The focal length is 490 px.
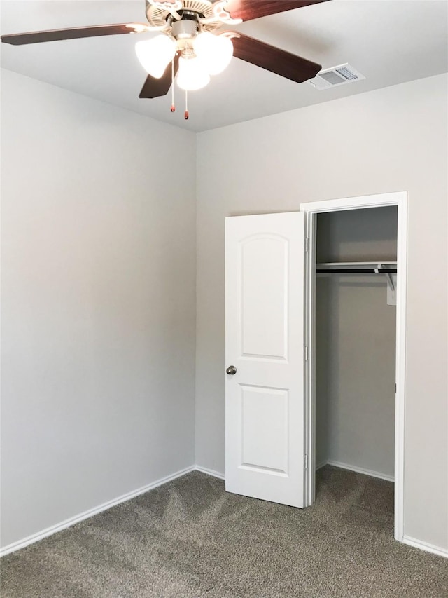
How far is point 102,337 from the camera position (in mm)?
3418

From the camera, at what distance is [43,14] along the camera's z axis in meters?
2.20

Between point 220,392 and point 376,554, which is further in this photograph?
point 220,392

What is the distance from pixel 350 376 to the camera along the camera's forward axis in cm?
427

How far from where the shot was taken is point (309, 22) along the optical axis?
2.23 meters

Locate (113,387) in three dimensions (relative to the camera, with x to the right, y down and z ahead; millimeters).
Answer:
(-786, 629, 3508)

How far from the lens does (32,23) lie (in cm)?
229

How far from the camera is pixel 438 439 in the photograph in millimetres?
2924

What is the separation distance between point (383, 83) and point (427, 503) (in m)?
2.56

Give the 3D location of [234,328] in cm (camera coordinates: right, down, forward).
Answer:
(8, 22, 370)

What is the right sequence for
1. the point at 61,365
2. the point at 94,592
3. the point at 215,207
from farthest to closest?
the point at 215,207 → the point at 61,365 → the point at 94,592

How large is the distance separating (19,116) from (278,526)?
3.03m

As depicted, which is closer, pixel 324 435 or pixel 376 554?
pixel 376 554

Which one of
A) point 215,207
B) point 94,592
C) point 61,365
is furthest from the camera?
point 215,207

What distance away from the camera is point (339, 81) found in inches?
116

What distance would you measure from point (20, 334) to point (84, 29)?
185cm

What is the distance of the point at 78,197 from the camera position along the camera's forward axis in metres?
3.24

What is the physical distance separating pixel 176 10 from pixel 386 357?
10.4ft

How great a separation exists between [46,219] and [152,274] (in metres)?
0.95

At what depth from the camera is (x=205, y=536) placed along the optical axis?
122 inches

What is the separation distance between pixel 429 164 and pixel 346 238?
1374mm

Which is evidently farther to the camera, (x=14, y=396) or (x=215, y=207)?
(x=215, y=207)

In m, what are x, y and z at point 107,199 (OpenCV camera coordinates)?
(-0.81, -0.69, 3.43)
